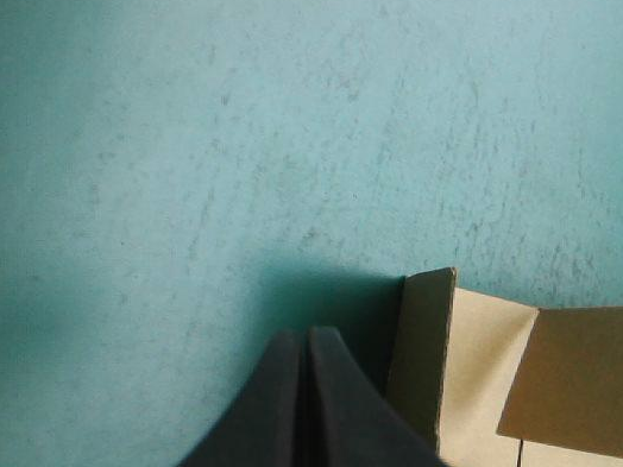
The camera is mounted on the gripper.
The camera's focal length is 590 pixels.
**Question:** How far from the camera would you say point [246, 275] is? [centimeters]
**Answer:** About 27.5 centimeters.

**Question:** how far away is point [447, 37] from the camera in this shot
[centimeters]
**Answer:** It's 34.4 centimeters away.

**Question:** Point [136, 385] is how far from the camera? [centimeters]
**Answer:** Around 24.8 centimeters.

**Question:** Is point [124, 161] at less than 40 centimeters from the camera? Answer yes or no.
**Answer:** yes

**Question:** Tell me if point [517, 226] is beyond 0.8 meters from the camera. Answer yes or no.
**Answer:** no

